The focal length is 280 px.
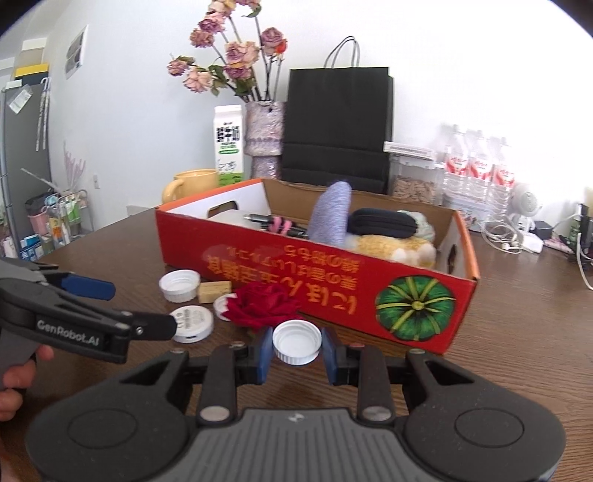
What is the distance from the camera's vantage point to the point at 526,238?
415 mm

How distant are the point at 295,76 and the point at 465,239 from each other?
0.563 m

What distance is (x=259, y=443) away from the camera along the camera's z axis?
46mm

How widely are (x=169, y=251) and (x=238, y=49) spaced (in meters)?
0.493

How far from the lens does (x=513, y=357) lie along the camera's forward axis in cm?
18.1

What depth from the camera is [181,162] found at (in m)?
0.934

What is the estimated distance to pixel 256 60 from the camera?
50.9 centimetres

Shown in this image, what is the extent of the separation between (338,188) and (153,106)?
1.046 meters

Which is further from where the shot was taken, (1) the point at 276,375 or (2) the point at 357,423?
(1) the point at 276,375

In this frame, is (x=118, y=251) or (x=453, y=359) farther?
(x=118, y=251)

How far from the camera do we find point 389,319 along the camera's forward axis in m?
0.201

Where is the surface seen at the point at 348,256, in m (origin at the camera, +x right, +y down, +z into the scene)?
(0.037, -0.008, 0.194)

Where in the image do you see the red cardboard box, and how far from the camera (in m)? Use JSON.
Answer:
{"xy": [334, 274], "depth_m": 0.207}

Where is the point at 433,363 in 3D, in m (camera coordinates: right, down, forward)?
(0.045, 0.031, 0.079)

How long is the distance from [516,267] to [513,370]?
0.265 meters

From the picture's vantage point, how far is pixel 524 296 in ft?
0.878

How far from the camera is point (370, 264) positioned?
0.618 feet

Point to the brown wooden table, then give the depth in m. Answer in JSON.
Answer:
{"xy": [519, 334], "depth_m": 0.207}

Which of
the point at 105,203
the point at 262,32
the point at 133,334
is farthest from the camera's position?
the point at 105,203
